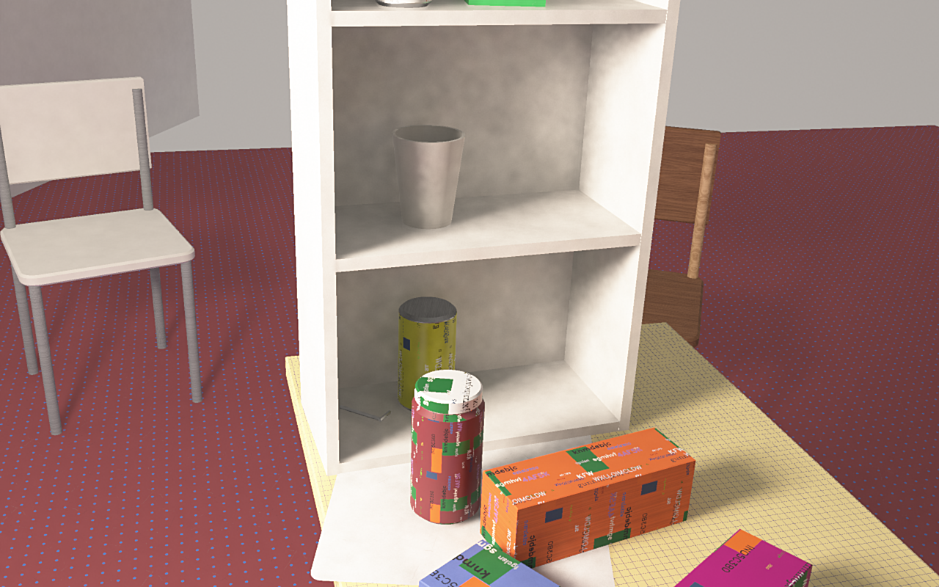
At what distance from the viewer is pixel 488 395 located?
3.834 ft

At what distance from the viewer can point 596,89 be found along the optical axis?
1101 mm

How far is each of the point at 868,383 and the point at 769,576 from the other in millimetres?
2465

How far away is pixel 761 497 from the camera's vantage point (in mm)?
1017

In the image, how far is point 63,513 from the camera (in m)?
2.287

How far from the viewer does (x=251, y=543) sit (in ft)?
7.265

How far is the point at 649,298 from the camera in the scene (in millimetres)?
2432

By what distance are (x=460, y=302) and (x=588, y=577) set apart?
0.398m

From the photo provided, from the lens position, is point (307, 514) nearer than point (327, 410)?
No

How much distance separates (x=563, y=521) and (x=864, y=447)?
6.804 feet

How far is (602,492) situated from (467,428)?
0.139m

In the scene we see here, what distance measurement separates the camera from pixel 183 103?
18.694ft

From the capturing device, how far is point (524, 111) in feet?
3.630

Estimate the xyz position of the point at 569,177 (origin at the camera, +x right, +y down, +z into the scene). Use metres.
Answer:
(0.119, -0.138, 1.158)

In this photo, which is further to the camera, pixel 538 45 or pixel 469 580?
pixel 538 45

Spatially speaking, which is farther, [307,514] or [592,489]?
[307,514]

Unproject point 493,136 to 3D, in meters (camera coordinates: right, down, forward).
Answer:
(0.027, -0.178, 1.106)
